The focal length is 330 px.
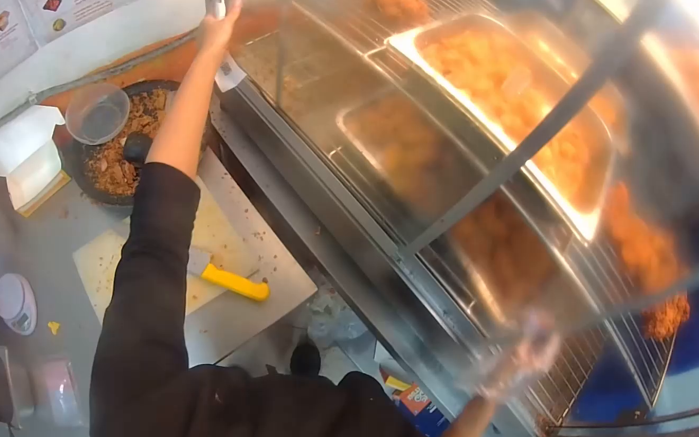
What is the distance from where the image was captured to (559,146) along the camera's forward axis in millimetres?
412

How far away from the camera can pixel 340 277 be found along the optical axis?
658 mm

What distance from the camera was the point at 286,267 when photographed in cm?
64.2

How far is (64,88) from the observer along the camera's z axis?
1.674ft

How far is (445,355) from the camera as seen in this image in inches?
24.84

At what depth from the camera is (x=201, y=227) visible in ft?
2.025

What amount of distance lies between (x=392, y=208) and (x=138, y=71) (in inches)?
28.02

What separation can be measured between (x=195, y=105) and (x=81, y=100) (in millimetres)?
548

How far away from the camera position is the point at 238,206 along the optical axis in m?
0.670

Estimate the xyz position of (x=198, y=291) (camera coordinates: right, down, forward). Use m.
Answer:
(-0.281, 0.144, 0.560)

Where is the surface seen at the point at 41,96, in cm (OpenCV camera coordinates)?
(-72.8, -28.0, 47.1)

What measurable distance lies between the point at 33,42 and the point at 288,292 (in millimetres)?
804

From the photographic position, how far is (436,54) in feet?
1.245

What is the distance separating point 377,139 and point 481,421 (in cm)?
48.4

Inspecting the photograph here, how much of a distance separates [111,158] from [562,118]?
808mm

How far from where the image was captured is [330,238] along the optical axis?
2.197 feet

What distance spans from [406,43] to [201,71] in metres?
0.263

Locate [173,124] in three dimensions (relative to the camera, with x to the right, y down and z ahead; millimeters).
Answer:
(-200, -106, 321)
